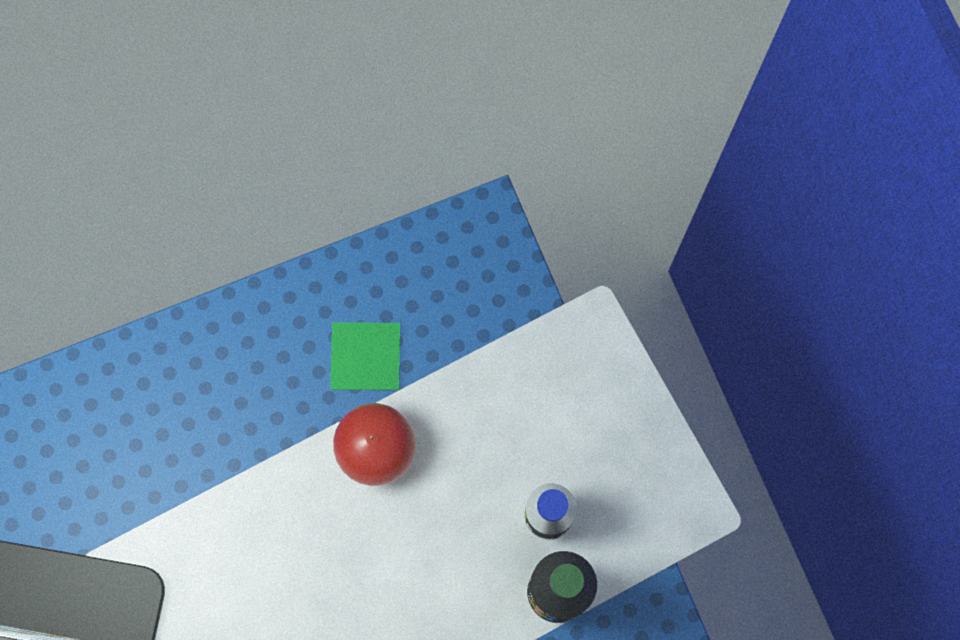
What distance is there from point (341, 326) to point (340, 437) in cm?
14.2

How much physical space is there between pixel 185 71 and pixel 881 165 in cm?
149.1

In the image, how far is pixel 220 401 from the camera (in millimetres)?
1626

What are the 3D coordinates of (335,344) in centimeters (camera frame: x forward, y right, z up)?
(163.6, -15.2, -2.6)

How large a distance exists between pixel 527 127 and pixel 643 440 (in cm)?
111.0

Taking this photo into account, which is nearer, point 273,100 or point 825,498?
point 825,498

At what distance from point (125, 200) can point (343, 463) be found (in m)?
1.19

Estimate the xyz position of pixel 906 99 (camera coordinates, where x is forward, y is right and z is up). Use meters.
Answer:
(1.366, 0.375, 0.194)

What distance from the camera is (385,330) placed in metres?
1.64

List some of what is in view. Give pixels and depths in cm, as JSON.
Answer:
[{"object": "bottle", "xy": [562, 587], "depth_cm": 140.2}]

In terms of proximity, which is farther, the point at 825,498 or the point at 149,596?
the point at 825,498

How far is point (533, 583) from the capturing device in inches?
57.20

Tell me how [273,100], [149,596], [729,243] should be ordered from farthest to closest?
1. [273,100]
2. [729,243]
3. [149,596]

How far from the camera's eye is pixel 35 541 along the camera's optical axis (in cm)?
159.4

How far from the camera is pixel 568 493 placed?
1523 millimetres

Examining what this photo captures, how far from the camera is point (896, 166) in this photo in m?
1.45

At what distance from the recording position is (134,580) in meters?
1.57

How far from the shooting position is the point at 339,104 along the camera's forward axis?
2.64 meters
